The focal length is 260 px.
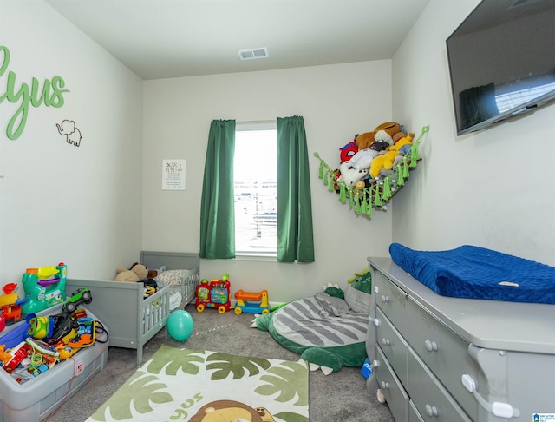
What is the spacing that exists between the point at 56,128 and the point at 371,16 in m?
2.65

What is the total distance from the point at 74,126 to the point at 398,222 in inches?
120

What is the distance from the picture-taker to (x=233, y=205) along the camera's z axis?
2.94 metres

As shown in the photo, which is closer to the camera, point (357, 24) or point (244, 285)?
point (357, 24)

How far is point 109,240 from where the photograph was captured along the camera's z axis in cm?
261

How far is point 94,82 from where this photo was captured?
239cm

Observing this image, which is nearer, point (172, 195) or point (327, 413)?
point (327, 413)

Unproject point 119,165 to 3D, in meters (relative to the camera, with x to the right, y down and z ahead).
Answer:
(-1.68, -0.48, 2.75)

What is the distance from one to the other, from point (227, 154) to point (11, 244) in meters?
1.91

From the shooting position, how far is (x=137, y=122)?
3.05m

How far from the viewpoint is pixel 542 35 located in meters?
0.87

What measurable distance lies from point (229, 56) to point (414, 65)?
173 cm

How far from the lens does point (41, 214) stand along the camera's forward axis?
1905 mm

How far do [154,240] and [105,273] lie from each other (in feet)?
2.21

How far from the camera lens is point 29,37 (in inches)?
71.4

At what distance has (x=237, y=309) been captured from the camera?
9.11ft

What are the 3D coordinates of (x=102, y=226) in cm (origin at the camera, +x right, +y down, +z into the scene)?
(-170, 15, 252)

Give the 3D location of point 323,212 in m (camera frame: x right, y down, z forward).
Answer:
(0.50, 0.01, 2.86)

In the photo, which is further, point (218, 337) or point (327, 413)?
point (218, 337)

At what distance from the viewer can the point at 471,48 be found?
48.1 inches

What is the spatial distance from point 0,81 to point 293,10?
6.70 ft

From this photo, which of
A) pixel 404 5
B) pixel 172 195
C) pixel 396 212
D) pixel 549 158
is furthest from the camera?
pixel 172 195

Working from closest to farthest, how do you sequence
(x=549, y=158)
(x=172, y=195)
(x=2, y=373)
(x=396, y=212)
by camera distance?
(x=549, y=158), (x=2, y=373), (x=396, y=212), (x=172, y=195)
